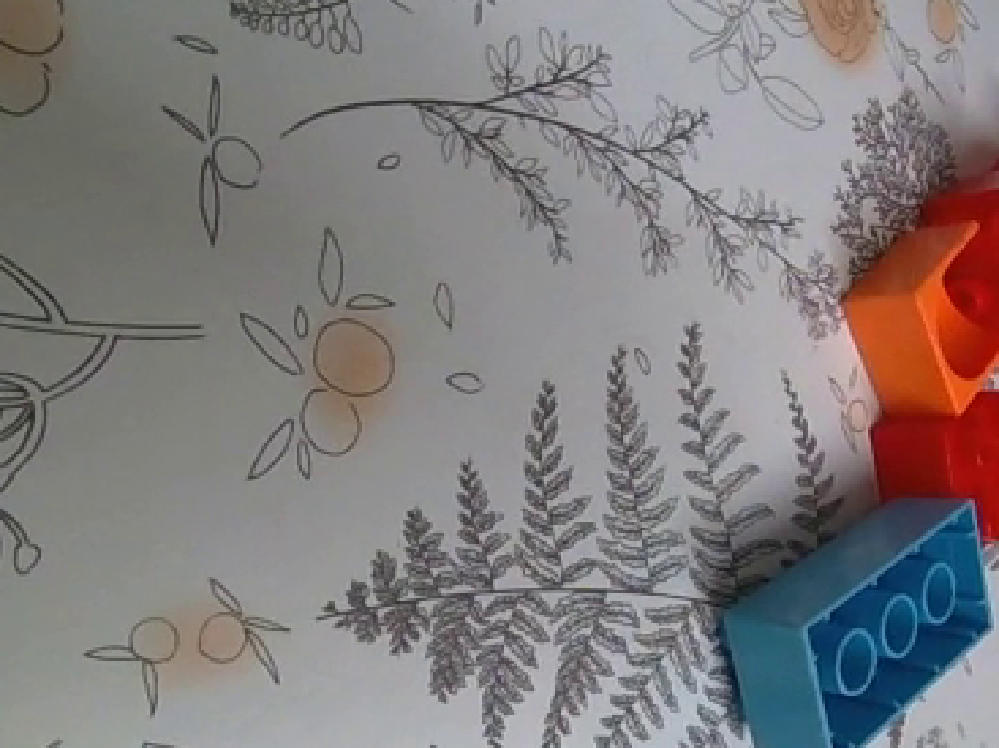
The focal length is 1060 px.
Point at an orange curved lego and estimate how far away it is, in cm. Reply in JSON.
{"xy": [926, 354], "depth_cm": 22.5}
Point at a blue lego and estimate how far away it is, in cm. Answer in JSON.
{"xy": [872, 616], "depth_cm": 20.8}
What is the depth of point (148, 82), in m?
0.13
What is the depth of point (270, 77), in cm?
14.3
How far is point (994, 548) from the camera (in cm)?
28.3
